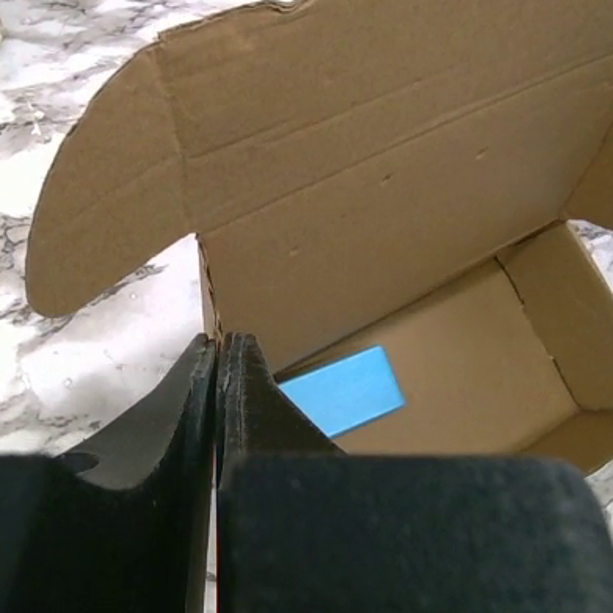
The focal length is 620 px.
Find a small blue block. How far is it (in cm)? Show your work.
Location: (350, 392)
Endpoints: (330, 364), (356, 427)
Span in pixels = √((356 − 330)² + (427 − 364)²) = 68 px
True span ≈ 2.8 cm
Depth = focal length × true span ÷ span in pixels = 620 × 2.8 ÷ 68 = 25.5 cm
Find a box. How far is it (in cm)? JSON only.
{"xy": [378, 149], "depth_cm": 15.8}
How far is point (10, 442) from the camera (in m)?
0.250
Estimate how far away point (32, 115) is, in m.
0.309
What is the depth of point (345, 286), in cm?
20.8
